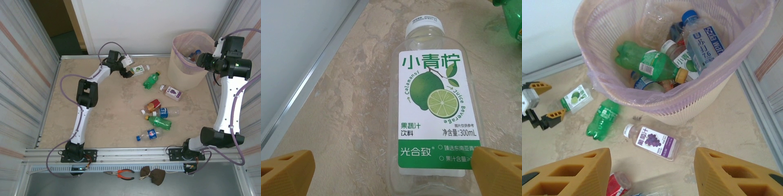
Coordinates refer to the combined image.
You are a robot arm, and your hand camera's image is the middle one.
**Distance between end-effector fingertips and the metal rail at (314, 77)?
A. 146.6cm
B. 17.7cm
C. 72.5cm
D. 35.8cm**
B

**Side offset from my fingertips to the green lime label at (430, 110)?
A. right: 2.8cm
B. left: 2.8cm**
A

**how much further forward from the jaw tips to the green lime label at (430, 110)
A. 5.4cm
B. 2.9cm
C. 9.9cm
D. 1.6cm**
B

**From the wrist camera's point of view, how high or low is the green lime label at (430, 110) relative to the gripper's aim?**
Up: 1.3cm

